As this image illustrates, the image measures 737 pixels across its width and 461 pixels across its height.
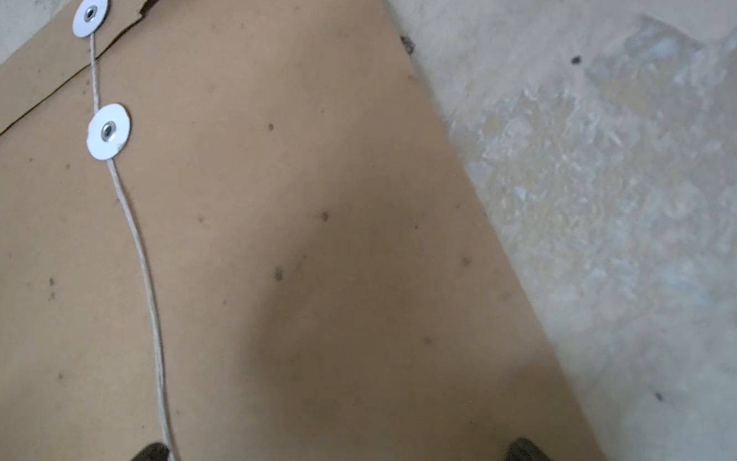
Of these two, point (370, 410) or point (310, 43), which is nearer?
point (370, 410)

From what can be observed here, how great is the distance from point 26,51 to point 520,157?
24.2 centimetres

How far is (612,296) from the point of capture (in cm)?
9.6

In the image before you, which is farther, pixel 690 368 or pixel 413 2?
pixel 413 2

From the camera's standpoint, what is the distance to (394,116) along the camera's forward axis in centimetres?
11.8

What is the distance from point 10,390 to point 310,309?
142 millimetres

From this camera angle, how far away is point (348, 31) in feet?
0.420

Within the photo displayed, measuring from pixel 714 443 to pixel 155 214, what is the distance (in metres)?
0.171

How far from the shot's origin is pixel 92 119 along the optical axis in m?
0.155

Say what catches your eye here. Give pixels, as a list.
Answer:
- white string [159, 353]

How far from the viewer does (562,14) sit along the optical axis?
11.4 centimetres

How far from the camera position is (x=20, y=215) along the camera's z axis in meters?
0.158

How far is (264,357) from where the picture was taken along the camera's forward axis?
0.368 feet

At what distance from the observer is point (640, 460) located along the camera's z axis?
0.285 feet

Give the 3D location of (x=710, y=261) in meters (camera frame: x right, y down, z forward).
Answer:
(0.078, 0.007, 0.094)

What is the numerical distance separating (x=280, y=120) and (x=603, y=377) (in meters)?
0.116

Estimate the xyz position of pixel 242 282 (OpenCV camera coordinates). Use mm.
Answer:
(-43, 16, 120)

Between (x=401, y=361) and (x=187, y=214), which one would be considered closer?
(x=401, y=361)
